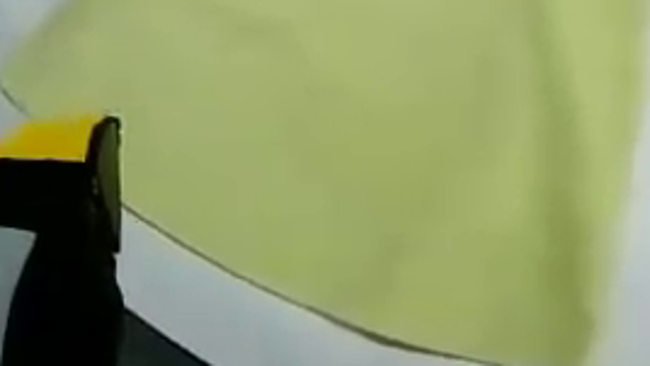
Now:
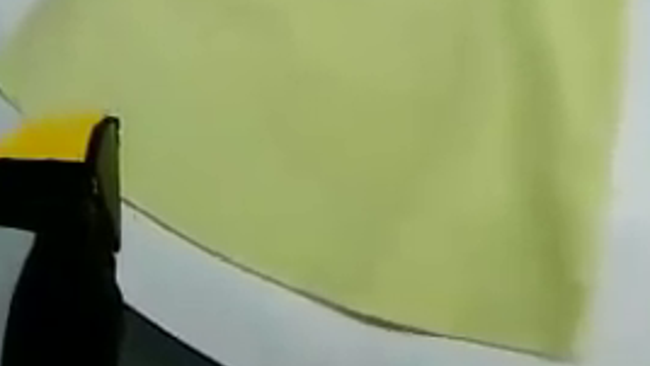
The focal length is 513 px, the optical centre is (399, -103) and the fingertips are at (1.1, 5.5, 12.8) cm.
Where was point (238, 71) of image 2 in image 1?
[254, 86]
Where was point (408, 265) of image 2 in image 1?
[419, 281]
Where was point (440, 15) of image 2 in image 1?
[460, 41]
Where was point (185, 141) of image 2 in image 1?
[197, 153]
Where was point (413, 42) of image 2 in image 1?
[432, 66]
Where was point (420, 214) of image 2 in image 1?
[435, 235]
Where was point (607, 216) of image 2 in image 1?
[622, 235]
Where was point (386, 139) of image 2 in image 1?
[402, 160]
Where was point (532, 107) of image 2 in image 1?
[551, 131]
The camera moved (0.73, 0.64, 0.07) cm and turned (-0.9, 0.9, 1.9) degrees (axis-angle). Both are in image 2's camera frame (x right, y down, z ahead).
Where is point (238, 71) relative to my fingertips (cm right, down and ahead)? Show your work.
Same point in image 1: (254, 86)
Lens distortion: too large to triangulate
Estimated depth ≈ 21.9 cm
Right of the camera ≈ -7.4 cm
Down from the camera ≈ 8.1 cm
Offset = (right, down, depth) − fingertips = (-7.4, 8.1, 21.9) − (1.1, 5.5, 12.8) = (-8.5, 2.6, 9.1) cm
Between the fingers? no
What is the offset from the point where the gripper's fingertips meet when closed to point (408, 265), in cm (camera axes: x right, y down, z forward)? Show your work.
Same point in image 1: (419, 281)
Lens distortion: too large to triangulate
Estimated depth ≈ 14.0 cm
Right of the camera ≈ 0.3 cm
Down from the camera ≈ 12.4 cm
Offset = (right, down, depth) − fingertips = (0.3, 12.4, 14.0) − (1.1, 5.5, 12.8) = (-0.8, 6.9, 1.2) cm
Between the fingers? no
